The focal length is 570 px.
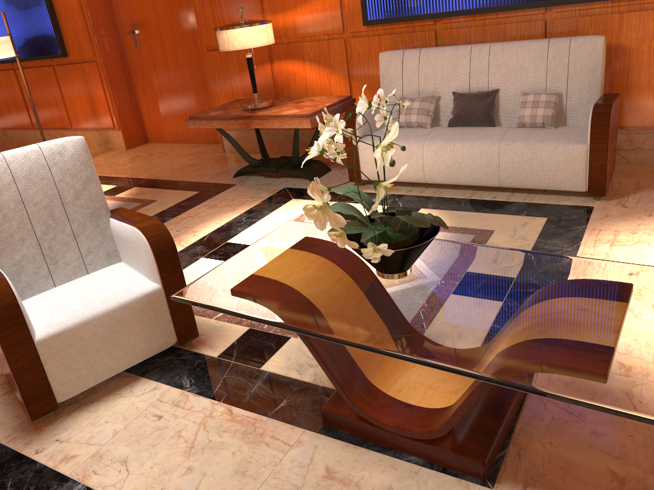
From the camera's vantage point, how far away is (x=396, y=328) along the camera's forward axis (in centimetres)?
163

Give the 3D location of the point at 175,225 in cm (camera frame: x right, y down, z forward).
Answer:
(-110, 2, 411)

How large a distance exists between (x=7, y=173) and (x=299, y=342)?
1.42 meters

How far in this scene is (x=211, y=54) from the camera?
5.50 meters

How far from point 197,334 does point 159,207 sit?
2.21 m

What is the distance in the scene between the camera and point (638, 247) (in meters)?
2.90

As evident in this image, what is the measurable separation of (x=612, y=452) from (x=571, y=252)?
139cm

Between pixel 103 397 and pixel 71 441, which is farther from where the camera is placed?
pixel 103 397

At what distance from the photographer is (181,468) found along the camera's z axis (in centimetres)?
190

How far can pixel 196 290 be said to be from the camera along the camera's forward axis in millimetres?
2017

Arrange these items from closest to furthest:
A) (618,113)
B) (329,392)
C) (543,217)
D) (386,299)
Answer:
(386,299), (329,392), (543,217), (618,113)

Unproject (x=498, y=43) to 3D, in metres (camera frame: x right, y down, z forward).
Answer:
(1.19, -1.25, 3.93)

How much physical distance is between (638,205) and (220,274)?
2602 millimetres

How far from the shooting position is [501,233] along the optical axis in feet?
10.7

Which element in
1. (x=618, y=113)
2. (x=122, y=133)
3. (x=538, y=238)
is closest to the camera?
(x=538, y=238)

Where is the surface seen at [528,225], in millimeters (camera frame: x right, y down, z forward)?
(1182, 19, 3321)

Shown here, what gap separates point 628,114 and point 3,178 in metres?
3.80

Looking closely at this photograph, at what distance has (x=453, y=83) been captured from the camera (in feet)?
13.5

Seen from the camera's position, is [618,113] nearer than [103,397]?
No

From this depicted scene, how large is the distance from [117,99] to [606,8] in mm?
5136

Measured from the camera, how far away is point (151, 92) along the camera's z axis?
6.64m

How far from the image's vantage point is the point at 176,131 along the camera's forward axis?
21.9ft

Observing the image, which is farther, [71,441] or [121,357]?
[121,357]
